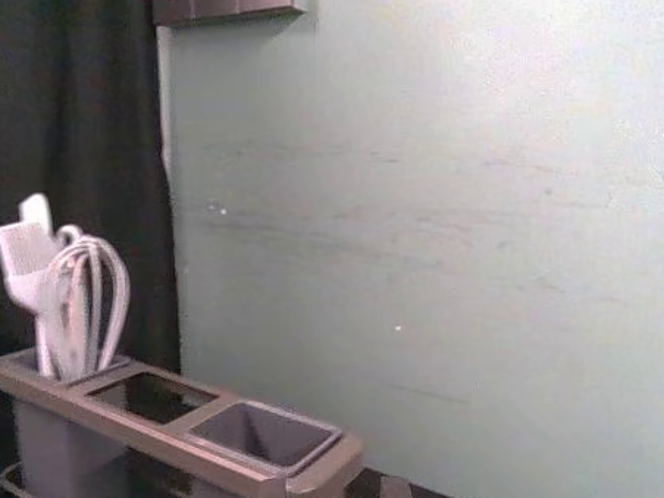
So how far away from us is the spot at pixel (359, 291) in this picture in mm? A rough figure will do. Format: JSON
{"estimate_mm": 850}
What's the 3D distance the spot at pixel (204, 259) to the spot at pixel (298, 240) in mm? A rough figure will do. Format: JSON
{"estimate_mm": 198}
How far back from the lens is the spot at pixel (401, 259) in mm? A rough figure will do. Format: JSON
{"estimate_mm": 810}
